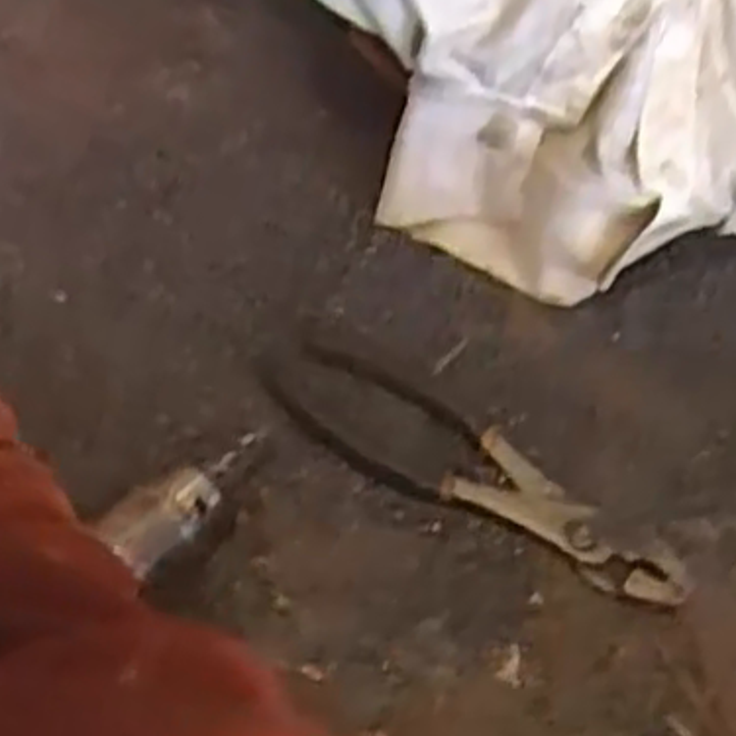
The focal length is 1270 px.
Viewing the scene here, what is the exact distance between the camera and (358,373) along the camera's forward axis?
560 mm

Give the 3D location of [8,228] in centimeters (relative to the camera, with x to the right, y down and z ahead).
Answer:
(-16.2, -6.3, 59.3)

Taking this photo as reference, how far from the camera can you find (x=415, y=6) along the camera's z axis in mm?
515

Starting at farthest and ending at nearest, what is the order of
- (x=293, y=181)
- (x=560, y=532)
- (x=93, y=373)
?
(x=293, y=181)
(x=93, y=373)
(x=560, y=532)

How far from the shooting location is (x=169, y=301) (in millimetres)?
582

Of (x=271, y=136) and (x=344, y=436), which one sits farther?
(x=271, y=136)

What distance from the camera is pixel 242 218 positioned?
59.8cm

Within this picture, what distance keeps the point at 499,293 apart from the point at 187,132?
17.4 centimetres

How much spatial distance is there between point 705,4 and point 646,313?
146mm

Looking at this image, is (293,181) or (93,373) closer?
(93,373)

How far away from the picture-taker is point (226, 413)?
538 mm

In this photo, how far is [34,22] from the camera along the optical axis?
689 millimetres

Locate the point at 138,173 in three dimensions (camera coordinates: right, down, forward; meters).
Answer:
(-0.108, -0.091, 0.615)

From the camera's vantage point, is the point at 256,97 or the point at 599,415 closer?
the point at 599,415

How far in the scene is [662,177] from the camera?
0.529 metres

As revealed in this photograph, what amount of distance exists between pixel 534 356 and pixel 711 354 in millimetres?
83

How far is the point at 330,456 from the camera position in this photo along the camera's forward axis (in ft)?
1.748

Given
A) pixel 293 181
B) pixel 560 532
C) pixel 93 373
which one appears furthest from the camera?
pixel 293 181

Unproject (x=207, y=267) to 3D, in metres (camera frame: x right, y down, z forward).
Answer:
(-0.073, -0.045, 0.585)

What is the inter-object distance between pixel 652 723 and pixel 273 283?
252mm

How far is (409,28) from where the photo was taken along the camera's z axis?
535mm

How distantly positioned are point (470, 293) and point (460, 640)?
167 mm

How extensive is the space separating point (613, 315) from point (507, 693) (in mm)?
190
